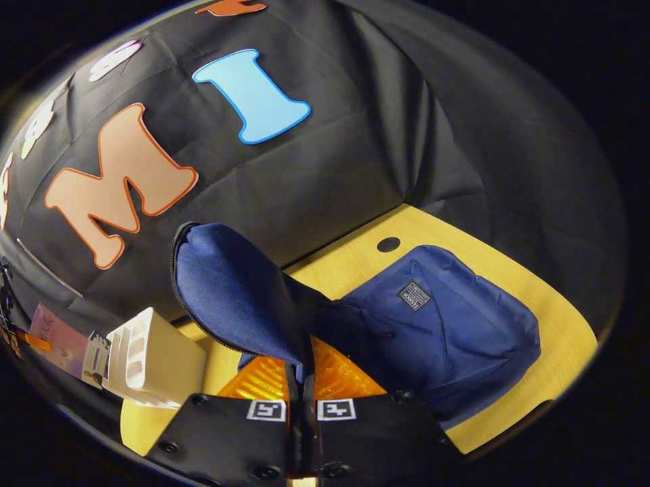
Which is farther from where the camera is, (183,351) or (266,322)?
(183,351)

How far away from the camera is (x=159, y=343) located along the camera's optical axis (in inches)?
11.88

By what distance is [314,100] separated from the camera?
1.238ft

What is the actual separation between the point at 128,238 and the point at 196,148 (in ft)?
0.92

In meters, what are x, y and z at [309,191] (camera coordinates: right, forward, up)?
(-0.034, 0.466, 0.133)

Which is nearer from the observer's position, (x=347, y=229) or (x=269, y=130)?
(x=269, y=130)

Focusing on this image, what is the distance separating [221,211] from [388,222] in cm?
41.3

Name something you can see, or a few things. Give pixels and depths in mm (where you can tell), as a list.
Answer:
- yellow table (560,338)
- pink book (63,341)
- bookshelf (154,365): 244 mm

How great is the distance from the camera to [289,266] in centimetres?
57.5

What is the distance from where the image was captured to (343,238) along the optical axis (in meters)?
0.59

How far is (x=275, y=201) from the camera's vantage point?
17.87 inches

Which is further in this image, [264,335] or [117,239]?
[117,239]

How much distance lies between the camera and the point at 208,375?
1.153 feet

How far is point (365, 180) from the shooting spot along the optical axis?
0.50 m

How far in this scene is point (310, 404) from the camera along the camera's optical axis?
0.205 feet

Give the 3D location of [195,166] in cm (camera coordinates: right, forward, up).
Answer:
(-26.1, 35.9, 18.3)

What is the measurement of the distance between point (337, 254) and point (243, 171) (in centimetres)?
31.3

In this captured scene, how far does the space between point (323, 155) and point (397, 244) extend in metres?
0.28
